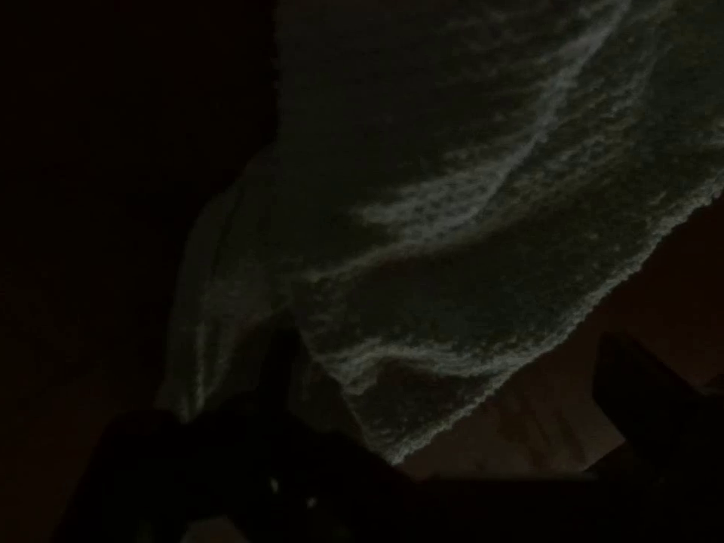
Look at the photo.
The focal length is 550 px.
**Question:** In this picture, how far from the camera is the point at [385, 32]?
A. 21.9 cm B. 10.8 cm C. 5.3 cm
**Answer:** B

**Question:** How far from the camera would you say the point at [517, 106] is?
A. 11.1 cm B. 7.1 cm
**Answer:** A

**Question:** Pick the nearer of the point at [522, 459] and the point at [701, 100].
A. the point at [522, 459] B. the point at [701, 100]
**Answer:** B

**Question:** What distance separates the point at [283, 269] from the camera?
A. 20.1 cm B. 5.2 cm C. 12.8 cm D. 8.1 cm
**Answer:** C

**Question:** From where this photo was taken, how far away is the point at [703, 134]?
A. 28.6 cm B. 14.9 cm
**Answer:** B

